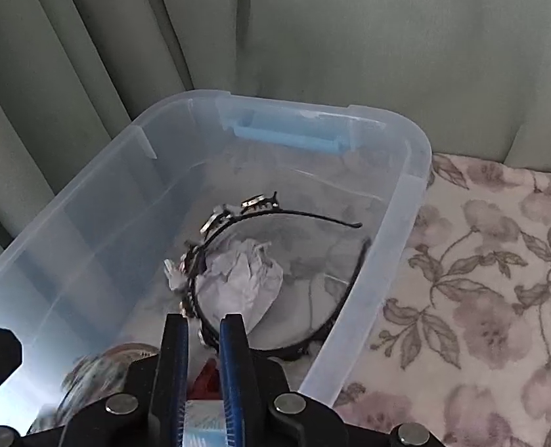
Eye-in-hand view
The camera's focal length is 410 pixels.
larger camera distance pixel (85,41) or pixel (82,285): pixel (85,41)
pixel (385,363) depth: 11.6 inches
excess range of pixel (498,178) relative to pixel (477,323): 3.4 inches
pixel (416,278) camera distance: 13.4 inches
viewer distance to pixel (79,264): 10.1 inches
